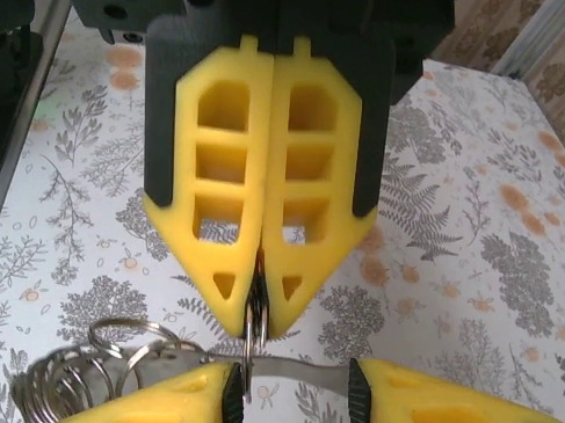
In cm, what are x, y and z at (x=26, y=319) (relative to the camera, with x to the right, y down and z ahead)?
(-17.8, 7.5, 31.6)

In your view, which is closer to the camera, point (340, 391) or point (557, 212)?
point (340, 391)

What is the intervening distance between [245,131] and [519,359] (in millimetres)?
421

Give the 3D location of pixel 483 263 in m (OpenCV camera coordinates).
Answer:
(0.214, 0.056, 0.478)

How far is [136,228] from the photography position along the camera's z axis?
1.256ft

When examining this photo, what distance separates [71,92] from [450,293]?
42.6 cm

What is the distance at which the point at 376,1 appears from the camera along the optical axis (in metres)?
0.12

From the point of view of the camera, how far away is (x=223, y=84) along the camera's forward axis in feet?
0.32

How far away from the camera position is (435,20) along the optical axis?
0.399 feet

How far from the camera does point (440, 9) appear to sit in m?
0.12

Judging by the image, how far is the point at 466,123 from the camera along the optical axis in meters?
0.63

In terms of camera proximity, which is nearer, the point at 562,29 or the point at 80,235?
the point at 80,235

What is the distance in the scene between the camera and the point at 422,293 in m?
0.43

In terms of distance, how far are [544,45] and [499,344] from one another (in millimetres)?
601

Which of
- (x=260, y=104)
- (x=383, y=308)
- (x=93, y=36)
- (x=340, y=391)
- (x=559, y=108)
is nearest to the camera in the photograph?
(x=260, y=104)

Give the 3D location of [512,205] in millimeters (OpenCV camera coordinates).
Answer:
(284, -7, 552)

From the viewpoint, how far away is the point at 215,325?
0.35 metres

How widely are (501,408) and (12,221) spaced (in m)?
0.38

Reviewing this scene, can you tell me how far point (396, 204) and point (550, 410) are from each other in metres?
0.24

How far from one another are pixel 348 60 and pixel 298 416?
11.63 inches

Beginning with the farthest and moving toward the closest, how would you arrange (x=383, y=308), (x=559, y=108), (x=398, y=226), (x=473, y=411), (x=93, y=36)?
(x=559, y=108) > (x=93, y=36) > (x=398, y=226) > (x=383, y=308) > (x=473, y=411)

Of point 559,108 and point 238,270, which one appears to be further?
point 559,108

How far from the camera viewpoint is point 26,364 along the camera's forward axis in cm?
30.0
